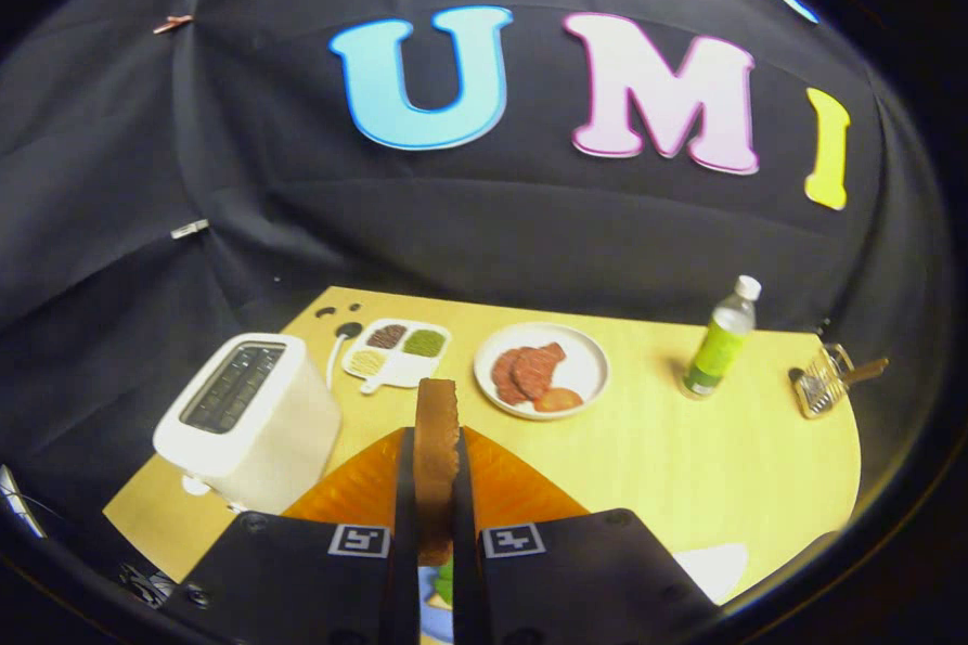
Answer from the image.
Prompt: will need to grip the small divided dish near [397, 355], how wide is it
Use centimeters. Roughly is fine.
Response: My estimate is 18 centimeters.

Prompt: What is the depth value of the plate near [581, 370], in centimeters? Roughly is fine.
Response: Estimated at 51 centimeters.

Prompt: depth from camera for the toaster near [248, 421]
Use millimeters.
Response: 275 millimeters, roughly.

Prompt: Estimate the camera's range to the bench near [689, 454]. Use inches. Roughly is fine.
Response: Around 13 inches.

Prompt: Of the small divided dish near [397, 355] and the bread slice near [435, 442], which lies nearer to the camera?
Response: The closer one is the bread slice.

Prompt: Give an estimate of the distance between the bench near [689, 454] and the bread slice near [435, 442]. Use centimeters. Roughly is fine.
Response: Approximately 44 centimeters.

